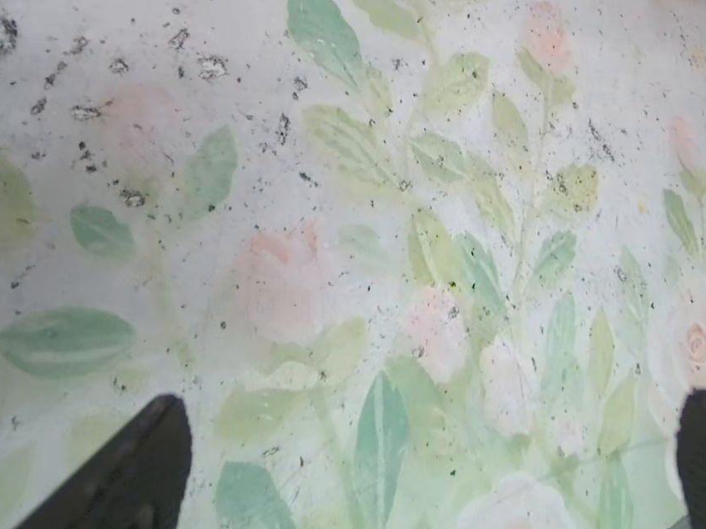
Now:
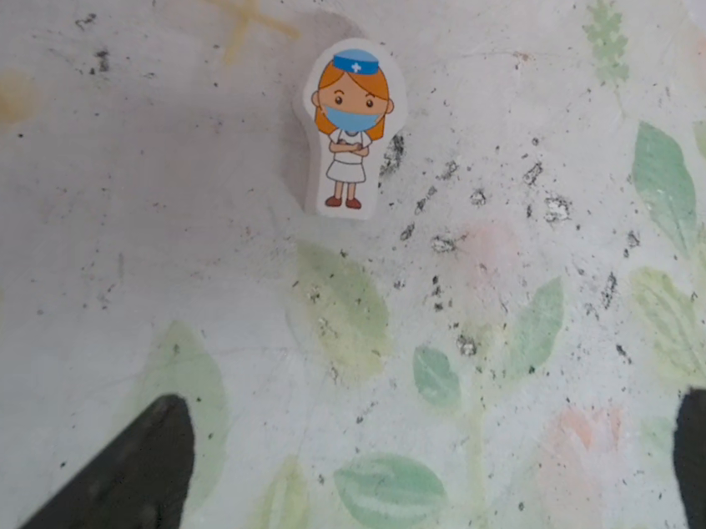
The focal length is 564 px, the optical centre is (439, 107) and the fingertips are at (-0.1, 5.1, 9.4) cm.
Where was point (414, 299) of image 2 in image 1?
[59, 165]
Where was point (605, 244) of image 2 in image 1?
[271, 91]
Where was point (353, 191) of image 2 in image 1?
out of view
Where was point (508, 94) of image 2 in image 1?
out of view
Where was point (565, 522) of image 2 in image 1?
[274, 329]
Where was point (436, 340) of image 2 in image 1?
[95, 199]
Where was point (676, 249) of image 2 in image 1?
[346, 87]
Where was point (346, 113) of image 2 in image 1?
out of view
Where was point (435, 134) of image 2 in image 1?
[54, 14]
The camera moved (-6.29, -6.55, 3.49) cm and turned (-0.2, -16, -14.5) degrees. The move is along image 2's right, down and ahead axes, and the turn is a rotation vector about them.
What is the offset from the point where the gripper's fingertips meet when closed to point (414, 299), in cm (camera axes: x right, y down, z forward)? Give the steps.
Match in image 1: (59, 165)
Lens distortion: small
Without the rotation = (59, 165) rotated by (0.2, 16, 14.5) degrees = (253, 89)
Shift in y = 89 - 299 = -210 px
Pixels from centre = 89 - 107 = -18 px
Depth = (focal length * move down - pixels from centre * move ahead) / shift = (564 * (-6.55) - (-18) * 3.49) / (-210) = (-3694.2 - (-62.82)) / (-210) = -3631.38 / (-210) = 17.3 cm
Right of the camera ~ -0.8 cm
Down from the camera ~ 5.5 cm
From the fingertips = (right, down, depth) - fingertips = (-0.8, 5.5, 17.3) - (-0.1, 5.1, 9.4) = (-0.7, 0.4, 7.9) cm
Would closing now pinch that exact spot? no
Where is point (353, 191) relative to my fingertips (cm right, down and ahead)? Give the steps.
Match in image 1: out of view, so can't triangulate
Depth ~ 16.3 cm
Right of the camera = (x - centre x) * depth / focal length = (353 - 439) * 16.3 / 564 = -2.5 cm
Down from the camera = (y - centre y) * depth / focal length = (191 - 107) * 16.3 / 564 = 2.4 cm
From the fingertips = (right, down, depth) - fingertips = (-2.5, 2.4, 16.3) - (-0.1, 5.1, 9.4) = (-2.4, -2.7, 6.9) cm
Would closing now pinch that exact spot? no
